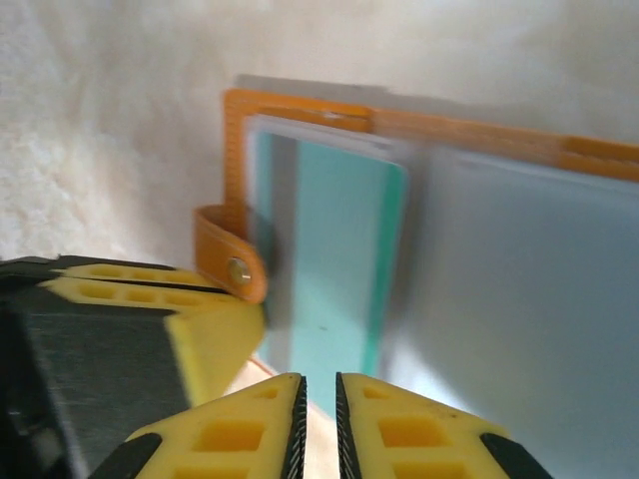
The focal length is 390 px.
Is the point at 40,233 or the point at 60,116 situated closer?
the point at 60,116

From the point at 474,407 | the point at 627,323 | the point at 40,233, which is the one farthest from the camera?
the point at 40,233

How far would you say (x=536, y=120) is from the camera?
79 mm

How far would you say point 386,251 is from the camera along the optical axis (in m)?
0.098

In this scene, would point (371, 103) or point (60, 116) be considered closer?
point (371, 103)

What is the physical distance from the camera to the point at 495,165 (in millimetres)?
79

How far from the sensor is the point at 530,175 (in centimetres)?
7.5

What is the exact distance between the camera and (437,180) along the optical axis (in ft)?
0.293

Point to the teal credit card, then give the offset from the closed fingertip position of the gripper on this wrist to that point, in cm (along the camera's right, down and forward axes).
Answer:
(334,259), offset (0.4, -3.1, 1.7)

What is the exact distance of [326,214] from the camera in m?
0.110

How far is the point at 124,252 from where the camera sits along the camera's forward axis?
0.745 feet

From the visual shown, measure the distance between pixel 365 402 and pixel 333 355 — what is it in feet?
0.149

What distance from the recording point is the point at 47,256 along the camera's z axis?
0.333 meters

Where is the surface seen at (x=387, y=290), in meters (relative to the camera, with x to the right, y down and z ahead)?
(0.017, 0.012, 0.100)

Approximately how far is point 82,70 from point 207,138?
0.113 m

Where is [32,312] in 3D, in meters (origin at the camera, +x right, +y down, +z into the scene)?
(-0.070, 0.017, 0.094)

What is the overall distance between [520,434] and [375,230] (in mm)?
56

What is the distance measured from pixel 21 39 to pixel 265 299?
261 millimetres
